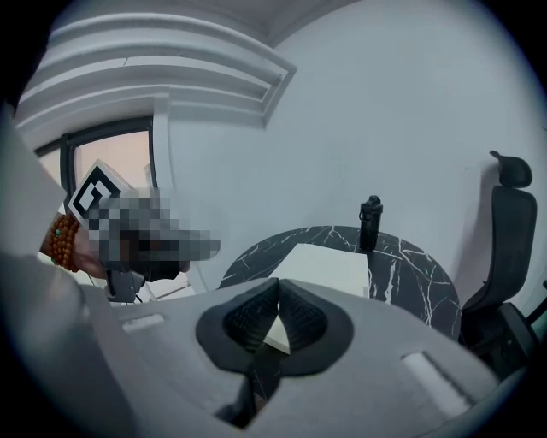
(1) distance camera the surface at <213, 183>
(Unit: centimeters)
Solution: Close to 106.4 centimeters.
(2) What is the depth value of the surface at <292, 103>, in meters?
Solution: Maybe 0.992 meters.
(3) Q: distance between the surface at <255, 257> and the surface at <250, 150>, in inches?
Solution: It comes to 45.4 inches.
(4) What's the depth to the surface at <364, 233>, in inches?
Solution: The surface at <364, 233> sits about 18.3 inches away.
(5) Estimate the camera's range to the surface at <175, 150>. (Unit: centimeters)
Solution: Roughly 82.0 centimeters from the viewpoint.
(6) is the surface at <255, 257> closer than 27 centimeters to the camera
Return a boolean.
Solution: false
